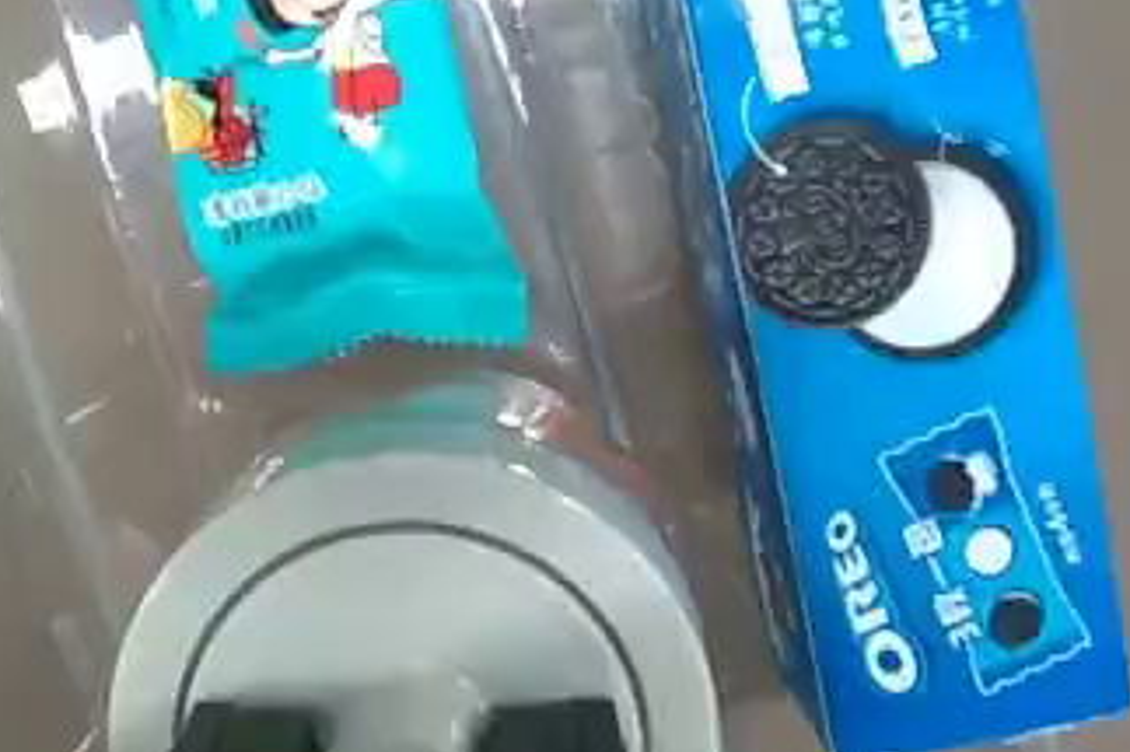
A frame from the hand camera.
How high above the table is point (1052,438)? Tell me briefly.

It's 8.6 centimeters up.

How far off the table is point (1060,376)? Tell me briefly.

Its height is 8.6 centimeters.

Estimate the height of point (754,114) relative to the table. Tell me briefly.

It's 8.5 centimeters up.

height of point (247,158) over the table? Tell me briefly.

Its height is 12.7 centimeters.

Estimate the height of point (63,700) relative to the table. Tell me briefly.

It's 0.0 centimeters up.

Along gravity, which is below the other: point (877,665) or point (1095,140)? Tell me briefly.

Point (1095,140) is lower.

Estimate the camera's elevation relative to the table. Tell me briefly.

It's 33.8 centimeters up.

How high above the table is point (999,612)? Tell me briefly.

It's 8.7 centimeters up.

